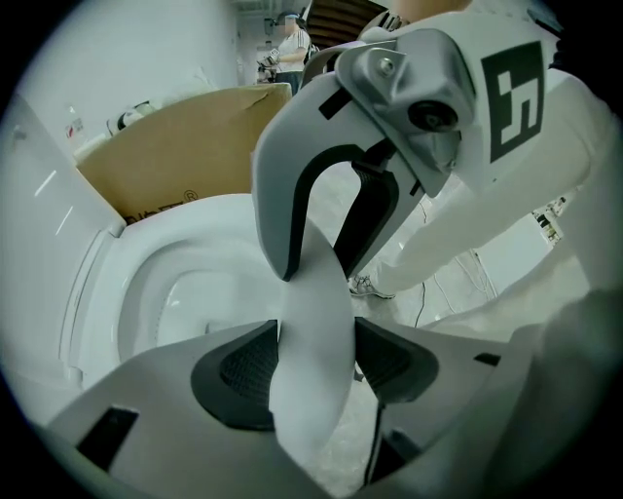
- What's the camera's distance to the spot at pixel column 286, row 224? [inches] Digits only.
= 3.5
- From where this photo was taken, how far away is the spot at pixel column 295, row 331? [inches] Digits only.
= 2.5
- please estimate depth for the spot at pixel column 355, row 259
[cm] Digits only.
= 12.1
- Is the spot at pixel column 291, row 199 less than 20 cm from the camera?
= yes
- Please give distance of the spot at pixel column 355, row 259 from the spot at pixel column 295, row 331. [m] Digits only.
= 0.078
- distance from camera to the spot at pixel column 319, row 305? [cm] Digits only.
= 7.2
